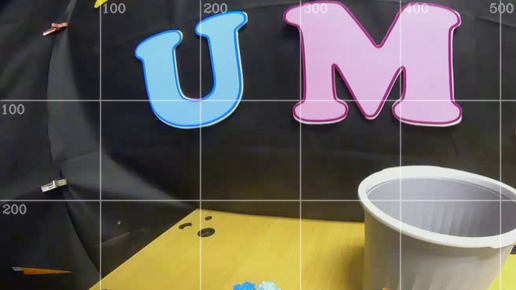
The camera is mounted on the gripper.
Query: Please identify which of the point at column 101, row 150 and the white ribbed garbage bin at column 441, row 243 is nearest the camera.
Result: The white ribbed garbage bin at column 441, row 243, I think.
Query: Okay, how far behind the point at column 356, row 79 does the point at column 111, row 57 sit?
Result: Roughly 217 mm.
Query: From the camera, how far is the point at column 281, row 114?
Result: Roughly 566 mm from the viewpoint.
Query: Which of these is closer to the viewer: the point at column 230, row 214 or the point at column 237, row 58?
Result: That would be the point at column 237, row 58.
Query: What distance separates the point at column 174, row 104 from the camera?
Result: Around 656 mm.
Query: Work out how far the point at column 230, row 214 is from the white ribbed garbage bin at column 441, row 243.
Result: Around 709 mm.
